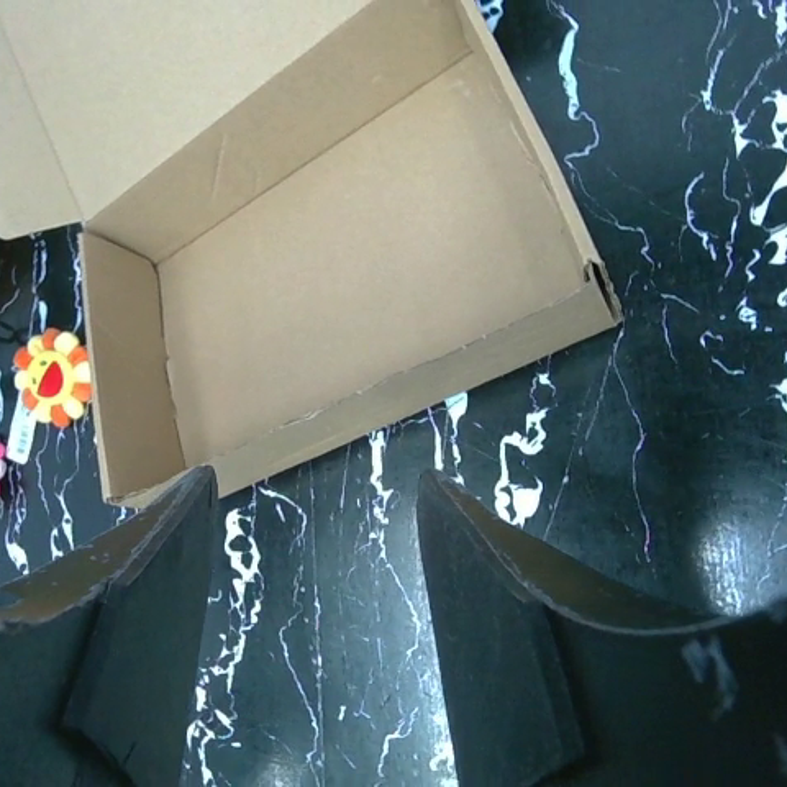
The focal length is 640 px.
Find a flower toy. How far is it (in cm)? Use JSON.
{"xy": [51, 377], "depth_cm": 46.5}
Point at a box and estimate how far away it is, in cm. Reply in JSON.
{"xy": [336, 236], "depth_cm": 37.9}
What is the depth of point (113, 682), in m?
0.077
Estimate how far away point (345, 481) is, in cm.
36.1
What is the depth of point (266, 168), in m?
0.391
